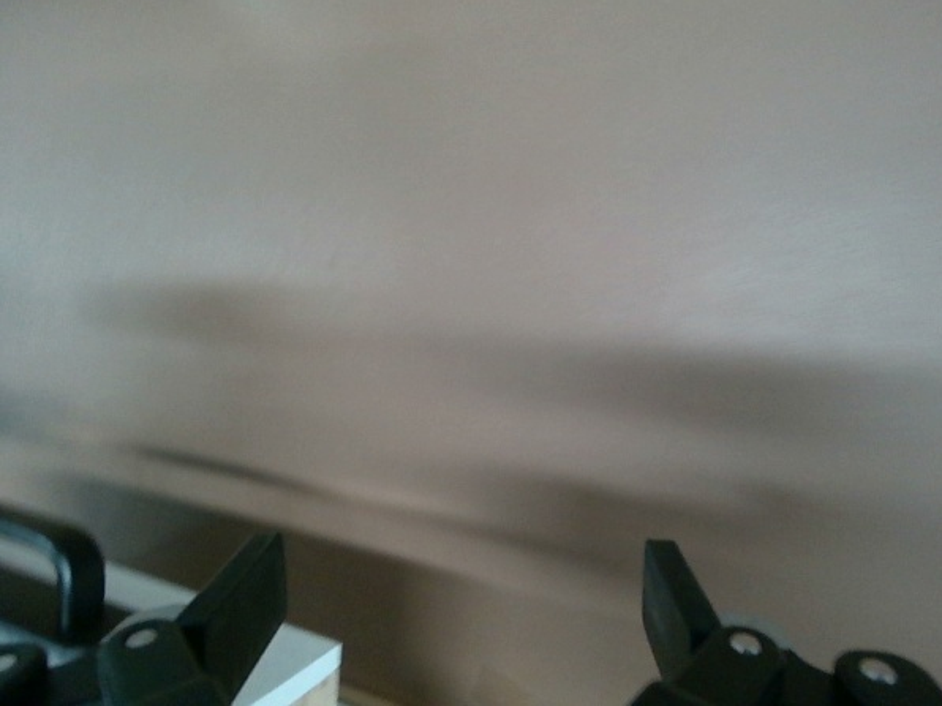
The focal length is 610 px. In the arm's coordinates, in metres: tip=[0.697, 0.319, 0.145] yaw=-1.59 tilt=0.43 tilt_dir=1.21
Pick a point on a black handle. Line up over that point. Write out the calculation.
Black handle: at (75, 555)
Spot straight below the gripper: (602, 458)
Gap right in the picture ~ -0.174 m
Gap up in the picture ~ -0.024 m
Picture right, in the arm's axes = (cos(yaw), sin(yaw)) = (cos(-1.59), sin(-1.59)) = (-0.019, -1.000)
Picture up, in the arm's axes = (-sin(yaw), cos(yaw)) = (1.000, -0.019)
Move = gap right * picture right + gap up * picture up = -0.174 * (-0.019, -1.000) + (-0.024) * (1.000, -0.019) = (-0.021, 0.174) m
Goal = tip + move = (0.697, 0.319) + (-0.021, 0.174) = (0.676, 0.493) m
Distance to move = sqrt((-0.021)**2 + 0.174**2) = 0.175 m
Lined up to begin with (within 0.02 m)? 0.175 >= 0.02, so no
